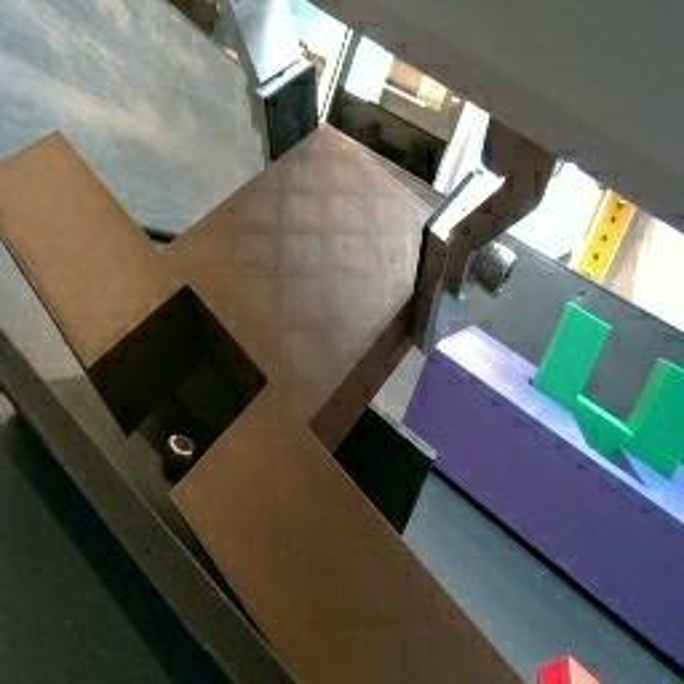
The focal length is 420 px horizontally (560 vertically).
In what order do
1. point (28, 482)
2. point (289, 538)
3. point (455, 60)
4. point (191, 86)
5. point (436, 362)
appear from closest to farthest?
1. point (455, 60)
2. point (289, 538)
3. point (28, 482)
4. point (436, 362)
5. point (191, 86)

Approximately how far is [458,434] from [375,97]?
2041mm

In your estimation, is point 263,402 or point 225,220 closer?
point 263,402

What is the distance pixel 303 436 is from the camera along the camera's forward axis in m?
0.104

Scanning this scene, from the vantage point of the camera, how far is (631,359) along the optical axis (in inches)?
18.73

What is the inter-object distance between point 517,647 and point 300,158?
0.551 ft

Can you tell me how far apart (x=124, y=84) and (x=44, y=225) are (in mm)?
274

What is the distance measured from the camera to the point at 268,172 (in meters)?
0.142

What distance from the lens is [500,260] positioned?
11.4 centimetres

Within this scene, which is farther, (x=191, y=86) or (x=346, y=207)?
(x=191, y=86)

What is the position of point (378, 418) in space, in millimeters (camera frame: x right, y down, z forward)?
(15, 19, 139)

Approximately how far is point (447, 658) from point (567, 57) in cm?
8.5

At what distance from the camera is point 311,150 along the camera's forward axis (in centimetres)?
14.9

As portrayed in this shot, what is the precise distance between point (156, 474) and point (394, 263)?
0.093 m

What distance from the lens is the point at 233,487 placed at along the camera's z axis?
0.098 meters

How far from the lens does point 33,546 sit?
108 millimetres

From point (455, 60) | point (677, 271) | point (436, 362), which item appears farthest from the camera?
point (677, 271)

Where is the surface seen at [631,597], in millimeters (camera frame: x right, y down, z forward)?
(157, 101, 218)

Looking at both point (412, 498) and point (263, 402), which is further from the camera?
point (412, 498)

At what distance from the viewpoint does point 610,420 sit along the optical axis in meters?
0.305

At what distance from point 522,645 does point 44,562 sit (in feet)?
0.571

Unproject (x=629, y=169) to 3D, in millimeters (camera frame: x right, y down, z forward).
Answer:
(43, -19, 61)

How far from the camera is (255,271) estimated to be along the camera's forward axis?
124 mm
